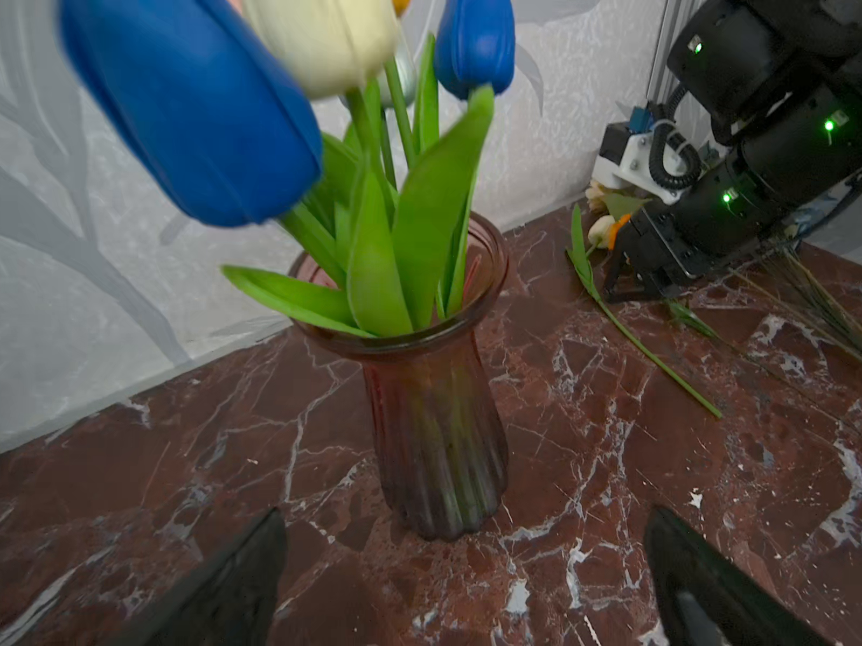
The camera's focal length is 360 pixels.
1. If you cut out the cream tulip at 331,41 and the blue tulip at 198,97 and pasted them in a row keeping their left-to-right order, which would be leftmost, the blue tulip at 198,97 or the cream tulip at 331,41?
The blue tulip.
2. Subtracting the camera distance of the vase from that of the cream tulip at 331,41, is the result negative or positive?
Negative.
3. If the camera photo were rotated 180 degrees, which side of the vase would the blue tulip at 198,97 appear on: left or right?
Right.
